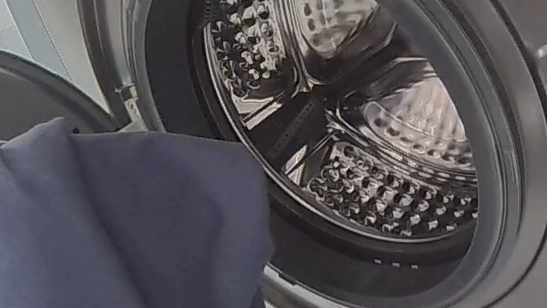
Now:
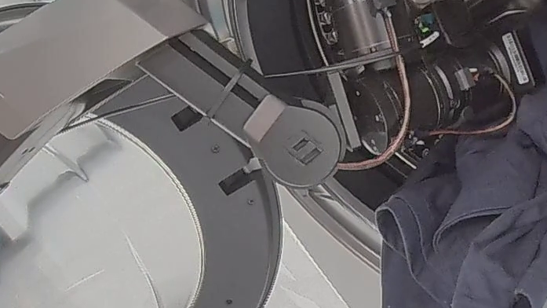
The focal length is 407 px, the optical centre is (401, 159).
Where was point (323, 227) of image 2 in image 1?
hidden
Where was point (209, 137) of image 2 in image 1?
hidden
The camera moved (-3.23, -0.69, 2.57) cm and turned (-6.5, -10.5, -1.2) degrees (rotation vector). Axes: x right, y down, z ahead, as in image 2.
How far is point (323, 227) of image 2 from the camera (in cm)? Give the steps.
Same point in image 1: hidden, so can't triangulate
Estimated depth ~ 45.2 cm
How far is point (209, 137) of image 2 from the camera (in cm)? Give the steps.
Same point in image 1: hidden, so can't triangulate
Estimated depth ~ 35.1 cm
